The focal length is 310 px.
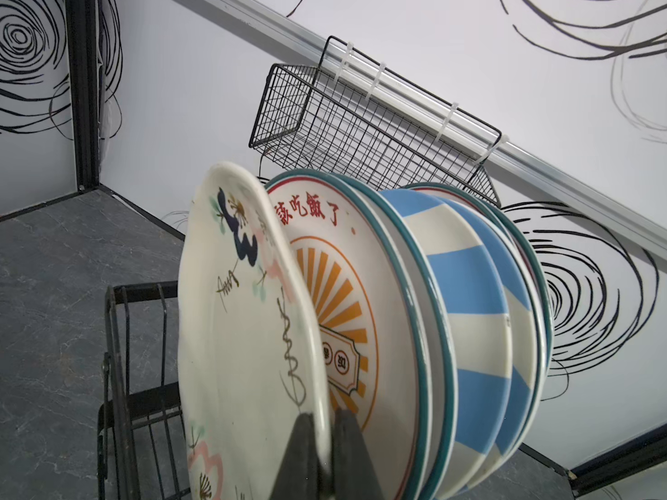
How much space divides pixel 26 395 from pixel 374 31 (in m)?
0.61

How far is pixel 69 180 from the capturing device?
0.64 metres

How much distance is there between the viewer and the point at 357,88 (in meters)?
0.43

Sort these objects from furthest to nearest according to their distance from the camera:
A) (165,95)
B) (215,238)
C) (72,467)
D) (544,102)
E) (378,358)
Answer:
(165,95) > (544,102) > (72,467) > (215,238) > (378,358)

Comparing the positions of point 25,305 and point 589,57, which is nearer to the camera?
point 589,57

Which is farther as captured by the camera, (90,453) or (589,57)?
(589,57)

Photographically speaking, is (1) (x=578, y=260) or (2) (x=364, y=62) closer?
(2) (x=364, y=62)

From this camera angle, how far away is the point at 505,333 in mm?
152

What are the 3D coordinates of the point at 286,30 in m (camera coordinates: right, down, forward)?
(-0.067, -0.288, 0.431)

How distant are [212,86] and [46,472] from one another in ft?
1.78

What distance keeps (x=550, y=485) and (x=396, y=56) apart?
2.462 feet

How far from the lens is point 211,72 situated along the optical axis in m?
0.52

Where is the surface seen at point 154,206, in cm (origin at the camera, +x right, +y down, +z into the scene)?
(-40.8, -9.3, 68.4)

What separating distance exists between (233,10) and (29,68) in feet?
1.19

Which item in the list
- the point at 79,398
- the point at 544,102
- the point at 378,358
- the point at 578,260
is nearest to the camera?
the point at 378,358

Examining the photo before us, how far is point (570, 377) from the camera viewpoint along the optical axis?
1.846 ft

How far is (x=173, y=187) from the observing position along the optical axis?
0.65 m

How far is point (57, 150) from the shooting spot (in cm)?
58.9

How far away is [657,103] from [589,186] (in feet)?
0.34

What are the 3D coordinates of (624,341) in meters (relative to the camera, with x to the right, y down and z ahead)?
(0.473, 0.139, 0.510)

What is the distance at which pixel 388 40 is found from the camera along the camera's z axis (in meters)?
0.43

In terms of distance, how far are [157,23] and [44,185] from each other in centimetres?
37.7

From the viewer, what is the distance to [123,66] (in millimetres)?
570
